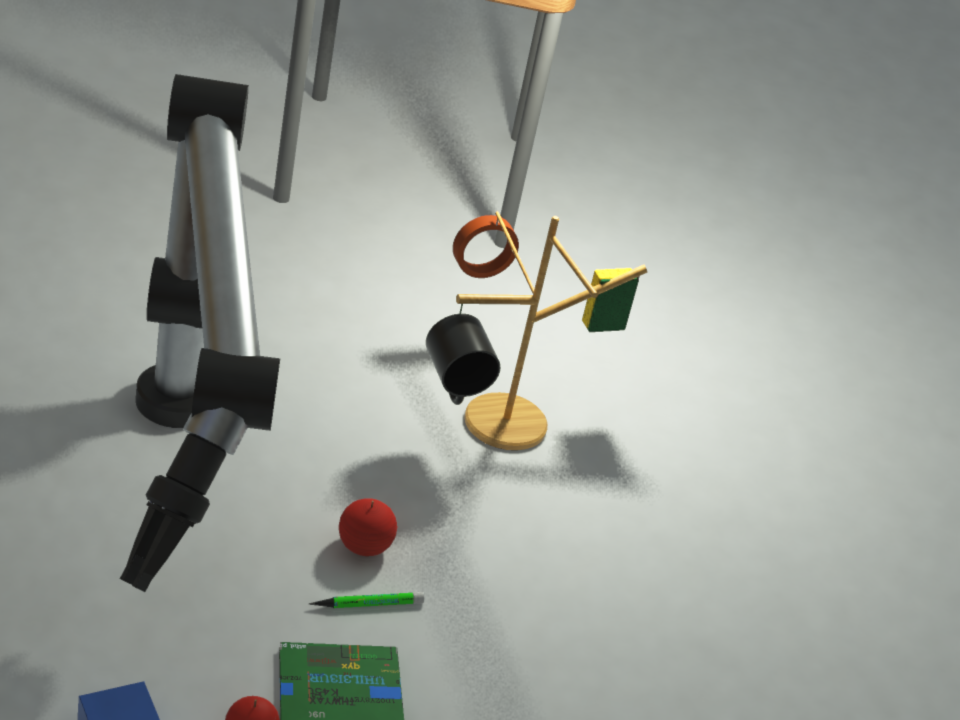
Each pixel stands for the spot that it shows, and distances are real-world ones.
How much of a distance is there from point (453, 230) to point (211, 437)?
0.986 metres

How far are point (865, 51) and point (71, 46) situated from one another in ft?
5.771

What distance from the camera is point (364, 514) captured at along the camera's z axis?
2097 millimetres

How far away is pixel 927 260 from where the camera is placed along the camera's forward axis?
9.910 ft

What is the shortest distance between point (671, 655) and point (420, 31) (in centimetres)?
172.0

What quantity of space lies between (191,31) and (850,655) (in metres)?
1.810

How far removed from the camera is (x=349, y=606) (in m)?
2.049

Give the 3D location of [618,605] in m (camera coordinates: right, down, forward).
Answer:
(0.179, 0.318, 2.146)

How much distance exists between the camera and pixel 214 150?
2.069 metres

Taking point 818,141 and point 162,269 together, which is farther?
point 818,141

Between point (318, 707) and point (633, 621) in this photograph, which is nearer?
point (318, 707)

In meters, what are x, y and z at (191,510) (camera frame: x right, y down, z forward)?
(-0.331, 0.173, 1.900)

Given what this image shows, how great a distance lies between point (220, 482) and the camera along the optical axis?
2197 millimetres

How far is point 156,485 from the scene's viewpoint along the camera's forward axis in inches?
74.98

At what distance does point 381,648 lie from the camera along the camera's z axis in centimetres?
199.7

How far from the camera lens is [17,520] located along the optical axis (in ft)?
6.800

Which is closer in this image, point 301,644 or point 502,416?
point 301,644
